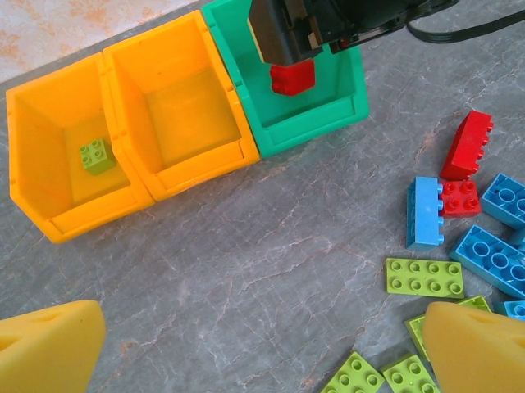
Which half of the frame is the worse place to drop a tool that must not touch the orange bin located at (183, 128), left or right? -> left
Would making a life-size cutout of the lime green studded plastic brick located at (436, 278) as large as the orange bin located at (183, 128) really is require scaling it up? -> yes
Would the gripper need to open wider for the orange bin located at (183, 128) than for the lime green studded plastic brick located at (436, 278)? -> yes
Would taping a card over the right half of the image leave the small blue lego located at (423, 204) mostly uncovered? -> no
